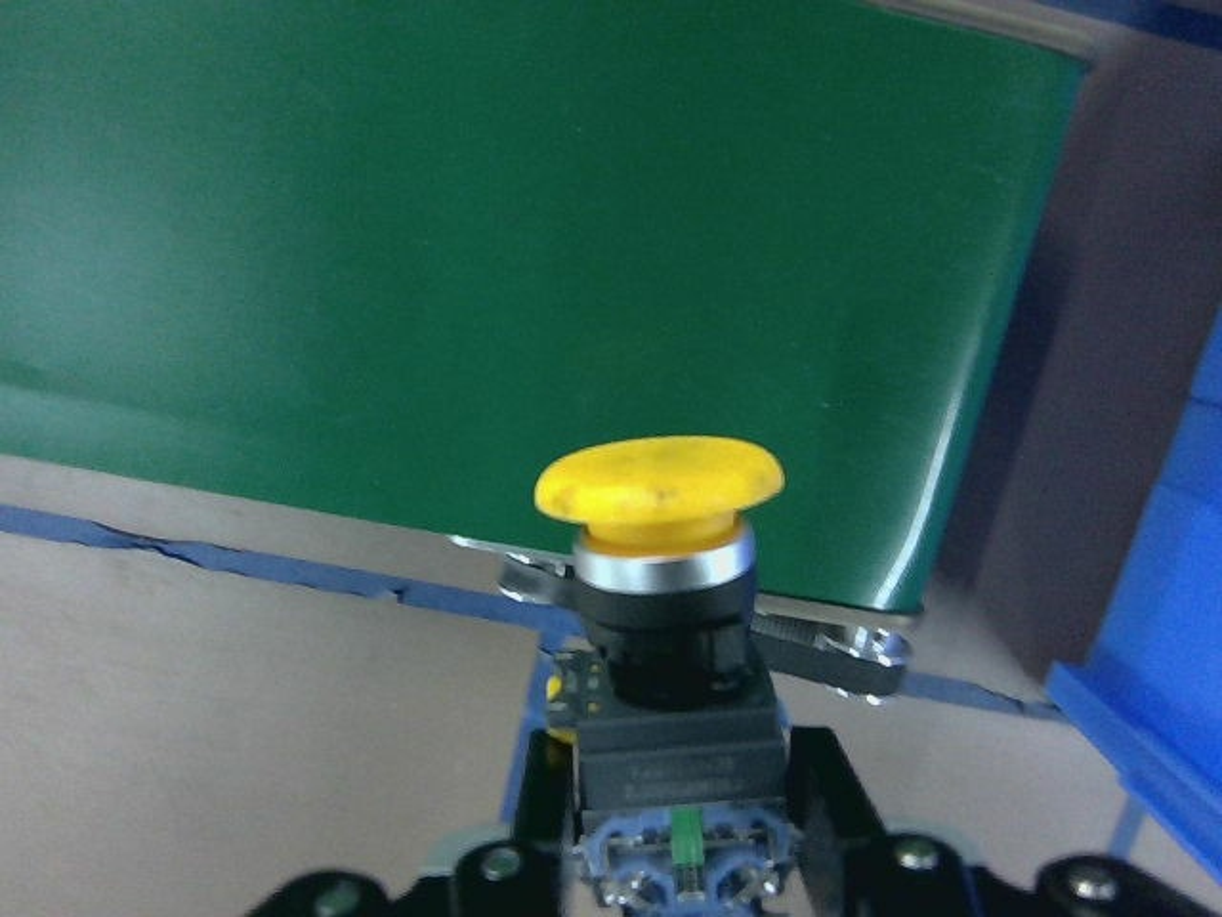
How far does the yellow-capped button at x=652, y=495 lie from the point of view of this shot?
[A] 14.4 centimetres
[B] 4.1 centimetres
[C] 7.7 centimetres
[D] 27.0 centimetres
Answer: A
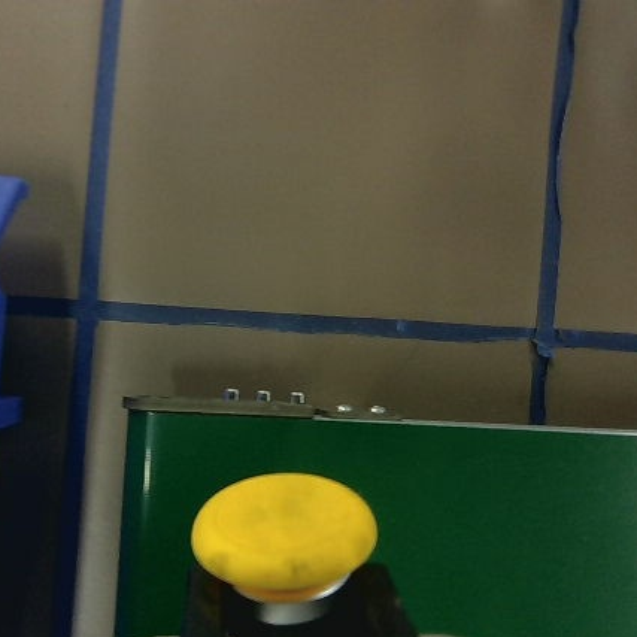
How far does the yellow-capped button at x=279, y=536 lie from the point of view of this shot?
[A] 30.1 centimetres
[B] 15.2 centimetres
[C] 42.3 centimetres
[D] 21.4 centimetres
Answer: B
